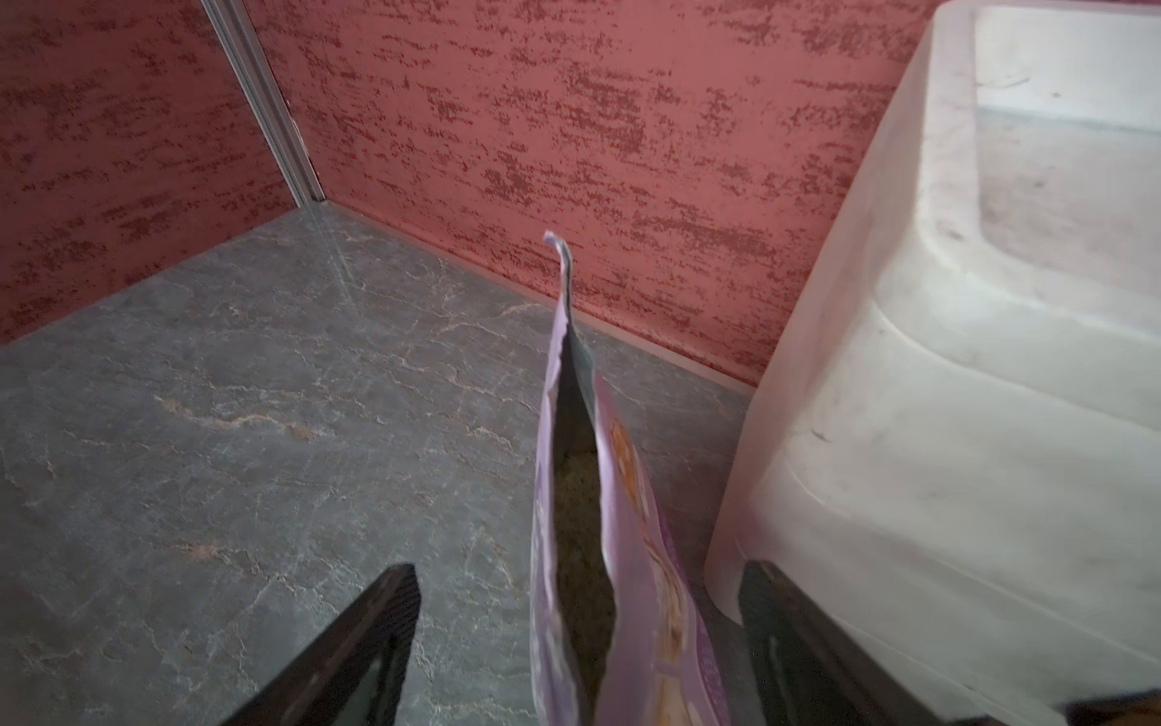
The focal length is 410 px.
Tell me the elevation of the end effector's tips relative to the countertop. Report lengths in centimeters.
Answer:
20.2
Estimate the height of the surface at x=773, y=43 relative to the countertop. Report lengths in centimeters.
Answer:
25.1
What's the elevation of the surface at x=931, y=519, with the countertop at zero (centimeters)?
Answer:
16.9
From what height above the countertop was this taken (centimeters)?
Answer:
30.6
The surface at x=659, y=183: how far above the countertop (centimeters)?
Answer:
15.0
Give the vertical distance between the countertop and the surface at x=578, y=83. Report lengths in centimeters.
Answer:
20.9
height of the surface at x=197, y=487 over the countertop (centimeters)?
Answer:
0.0
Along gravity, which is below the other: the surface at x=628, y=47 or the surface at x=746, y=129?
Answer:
surface at x=746, y=129
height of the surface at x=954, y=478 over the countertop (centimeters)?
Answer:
19.0
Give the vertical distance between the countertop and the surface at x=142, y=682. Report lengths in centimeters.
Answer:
0.0
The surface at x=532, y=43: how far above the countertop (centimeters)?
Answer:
23.1
